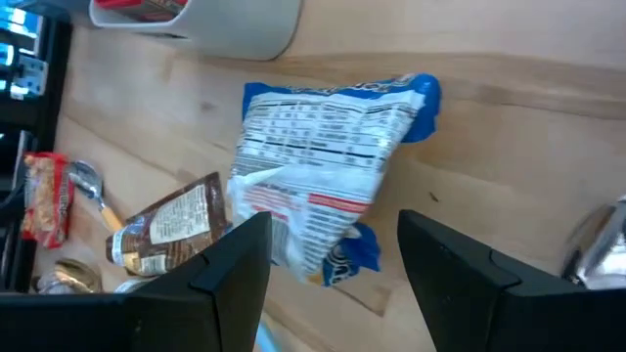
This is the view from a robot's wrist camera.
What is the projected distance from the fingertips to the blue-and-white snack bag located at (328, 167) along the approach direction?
Looks like 2.8 cm.
